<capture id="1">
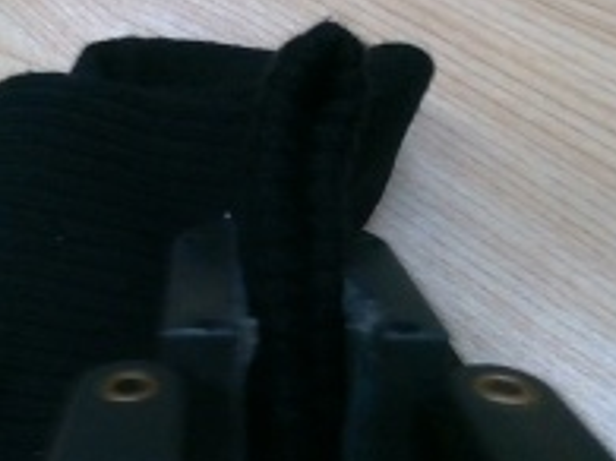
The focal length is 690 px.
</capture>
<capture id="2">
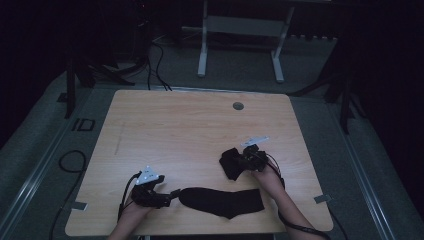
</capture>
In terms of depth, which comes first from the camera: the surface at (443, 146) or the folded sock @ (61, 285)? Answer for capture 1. the folded sock @ (61, 285)
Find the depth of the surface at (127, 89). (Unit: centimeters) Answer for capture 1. 9.7 cm
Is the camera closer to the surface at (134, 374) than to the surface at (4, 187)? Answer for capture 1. yes
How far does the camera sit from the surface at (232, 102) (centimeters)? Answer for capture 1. 9.7 cm
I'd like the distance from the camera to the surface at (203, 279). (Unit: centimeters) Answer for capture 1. 7.9 cm
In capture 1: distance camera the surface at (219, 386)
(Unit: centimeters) 7.0 cm
